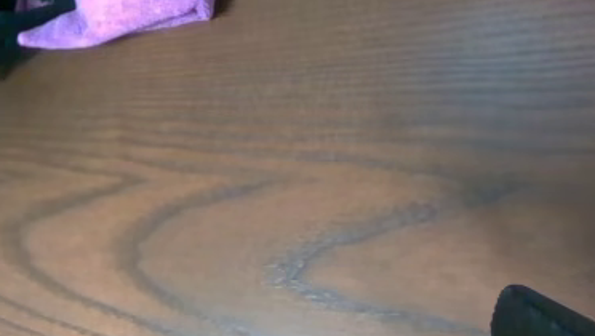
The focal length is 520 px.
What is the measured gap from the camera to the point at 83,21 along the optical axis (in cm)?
32.4

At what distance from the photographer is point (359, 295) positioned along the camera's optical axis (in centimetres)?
23.9

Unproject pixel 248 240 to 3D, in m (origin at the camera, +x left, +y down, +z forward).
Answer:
(0.025, 0.037, 0.263)

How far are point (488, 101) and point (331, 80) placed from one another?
0.07m

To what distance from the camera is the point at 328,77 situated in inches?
10.76

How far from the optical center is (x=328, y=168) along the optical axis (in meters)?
0.26

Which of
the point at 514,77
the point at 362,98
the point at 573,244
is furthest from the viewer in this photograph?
the point at 362,98

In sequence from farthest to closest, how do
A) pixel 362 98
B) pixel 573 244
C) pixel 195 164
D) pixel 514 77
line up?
pixel 195 164 → pixel 362 98 → pixel 514 77 → pixel 573 244

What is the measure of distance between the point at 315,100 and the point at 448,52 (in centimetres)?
6.8

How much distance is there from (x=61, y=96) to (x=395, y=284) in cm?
24.8

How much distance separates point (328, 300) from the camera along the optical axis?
9.53 inches

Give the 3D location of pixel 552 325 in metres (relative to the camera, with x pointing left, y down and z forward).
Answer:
(-0.038, 0.024, 0.085)

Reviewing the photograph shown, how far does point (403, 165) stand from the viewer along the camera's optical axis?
0.25 meters

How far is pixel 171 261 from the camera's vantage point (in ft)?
0.90

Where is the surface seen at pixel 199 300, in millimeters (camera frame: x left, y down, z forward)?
(50, 67, 263)

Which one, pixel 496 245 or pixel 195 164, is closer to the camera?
pixel 496 245

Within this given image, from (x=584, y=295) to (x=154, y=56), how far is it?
25.3 centimetres

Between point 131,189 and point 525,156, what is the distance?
20.3cm

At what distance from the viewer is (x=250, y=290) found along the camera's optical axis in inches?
10.08

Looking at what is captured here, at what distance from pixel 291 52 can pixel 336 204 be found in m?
0.09

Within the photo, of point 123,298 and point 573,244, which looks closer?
point 573,244

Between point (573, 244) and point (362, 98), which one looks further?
point (362, 98)

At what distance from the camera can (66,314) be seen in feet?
0.94
